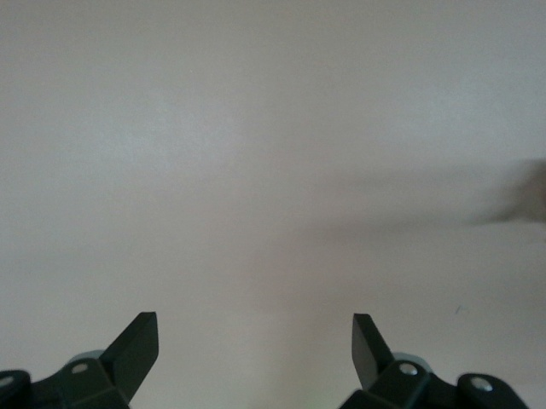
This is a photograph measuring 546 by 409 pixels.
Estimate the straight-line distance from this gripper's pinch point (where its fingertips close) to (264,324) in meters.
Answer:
0.520

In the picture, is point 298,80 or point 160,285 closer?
point 298,80

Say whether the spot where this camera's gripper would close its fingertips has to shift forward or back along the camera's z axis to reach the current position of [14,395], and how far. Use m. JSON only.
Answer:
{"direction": "back", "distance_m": 0.070}

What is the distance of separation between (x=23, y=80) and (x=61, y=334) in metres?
0.487

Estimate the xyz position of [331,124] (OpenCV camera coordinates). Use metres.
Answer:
(0.100, -0.149, 0.591)

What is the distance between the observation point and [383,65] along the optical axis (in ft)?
1.884

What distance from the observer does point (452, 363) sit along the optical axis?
669 millimetres

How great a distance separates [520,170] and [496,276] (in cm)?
20.6

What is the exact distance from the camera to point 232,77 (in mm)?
578

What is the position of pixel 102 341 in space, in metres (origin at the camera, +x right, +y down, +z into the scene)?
(-0.349, 0.269, 0.662)

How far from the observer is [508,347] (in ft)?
2.173

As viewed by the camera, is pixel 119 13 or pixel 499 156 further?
pixel 499 156

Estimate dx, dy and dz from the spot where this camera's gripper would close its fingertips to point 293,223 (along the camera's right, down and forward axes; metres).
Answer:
(0.043, -0.033, 0.457)

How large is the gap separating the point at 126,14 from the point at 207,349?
639mm

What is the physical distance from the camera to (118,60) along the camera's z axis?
573mm

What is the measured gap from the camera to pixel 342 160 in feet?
1.975

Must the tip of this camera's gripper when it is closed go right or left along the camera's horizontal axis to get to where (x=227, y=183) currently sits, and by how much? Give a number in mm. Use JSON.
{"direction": "left", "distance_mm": 78}

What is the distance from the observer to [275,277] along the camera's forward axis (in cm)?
63.9

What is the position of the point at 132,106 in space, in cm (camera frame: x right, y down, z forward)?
(-25.5, -18.2, 58.6)

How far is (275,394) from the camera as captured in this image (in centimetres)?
68.2

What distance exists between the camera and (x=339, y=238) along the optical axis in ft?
2.054

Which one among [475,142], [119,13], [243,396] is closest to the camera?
[119,13]

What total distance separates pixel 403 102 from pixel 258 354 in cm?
55.8

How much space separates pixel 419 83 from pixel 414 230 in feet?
0.876

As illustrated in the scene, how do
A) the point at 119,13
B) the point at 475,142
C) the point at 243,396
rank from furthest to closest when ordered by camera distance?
1. the point at 243,396
2. the point at 475,142
3. the point at 119,13

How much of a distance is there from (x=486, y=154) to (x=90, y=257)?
0.768 metres
